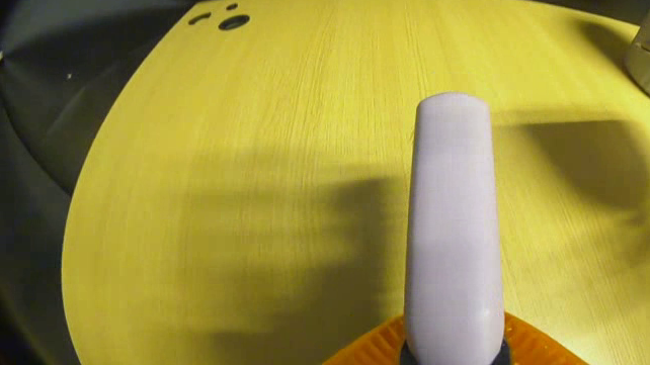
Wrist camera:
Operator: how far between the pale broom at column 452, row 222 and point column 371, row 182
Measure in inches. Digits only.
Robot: 6.7
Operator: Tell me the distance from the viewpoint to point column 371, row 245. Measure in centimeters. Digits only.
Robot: 25.2
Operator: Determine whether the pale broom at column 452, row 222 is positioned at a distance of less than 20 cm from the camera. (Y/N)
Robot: Y
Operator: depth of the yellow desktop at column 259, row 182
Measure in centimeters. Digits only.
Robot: 29.7
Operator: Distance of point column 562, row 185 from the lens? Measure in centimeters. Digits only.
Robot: 25.0
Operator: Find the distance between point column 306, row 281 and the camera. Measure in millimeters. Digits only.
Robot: 244
